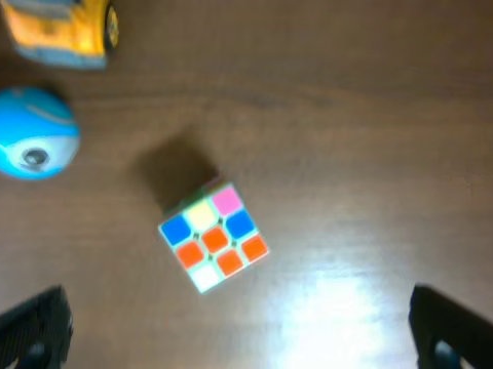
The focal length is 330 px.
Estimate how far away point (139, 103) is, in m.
0.254
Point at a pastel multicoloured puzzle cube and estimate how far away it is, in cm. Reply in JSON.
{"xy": [210, 232], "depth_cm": 21.5}
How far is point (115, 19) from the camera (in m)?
0.230
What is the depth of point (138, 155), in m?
0.259
